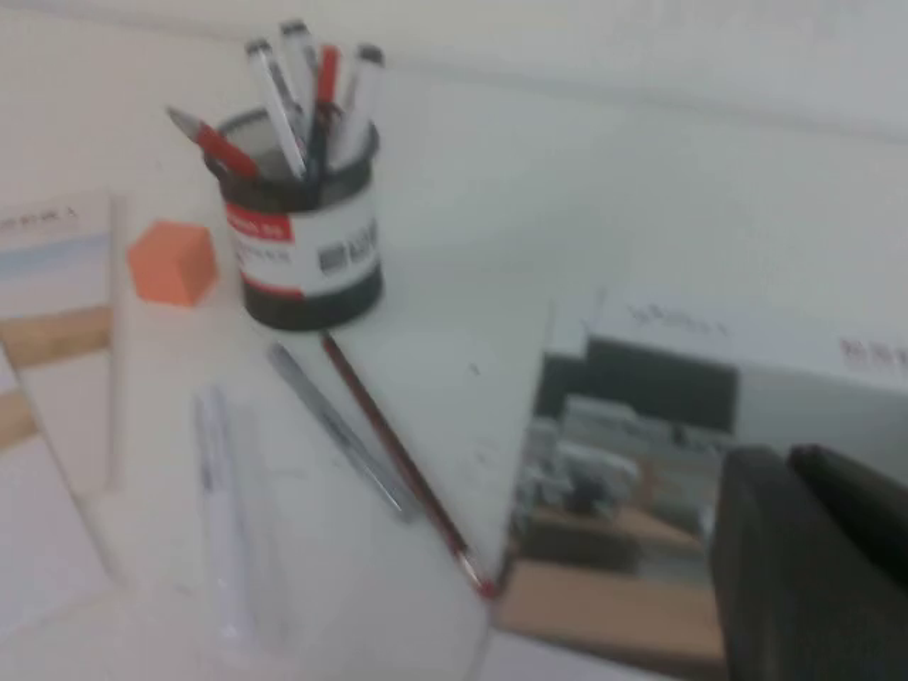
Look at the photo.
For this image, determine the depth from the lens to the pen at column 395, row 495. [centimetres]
Somewhere near 39.2 centimetres.
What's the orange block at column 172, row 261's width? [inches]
Looks like 2.1 inches.
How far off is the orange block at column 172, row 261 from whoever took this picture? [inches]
I'd estimate 19.4 inches.
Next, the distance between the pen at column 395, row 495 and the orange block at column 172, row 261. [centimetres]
It's about 20.4 centimetres.
